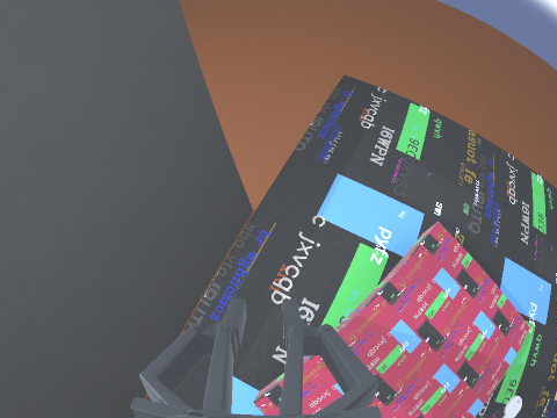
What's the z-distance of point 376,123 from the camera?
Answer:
285 mm
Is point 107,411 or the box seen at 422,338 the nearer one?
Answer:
The box seen at 422,338
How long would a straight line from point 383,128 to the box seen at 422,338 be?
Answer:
234 mm
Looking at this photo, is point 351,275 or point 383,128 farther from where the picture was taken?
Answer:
Point 383,128
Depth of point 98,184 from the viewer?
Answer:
378 mm
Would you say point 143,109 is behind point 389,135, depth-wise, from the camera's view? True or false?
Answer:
True
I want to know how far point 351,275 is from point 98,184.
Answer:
433 mm
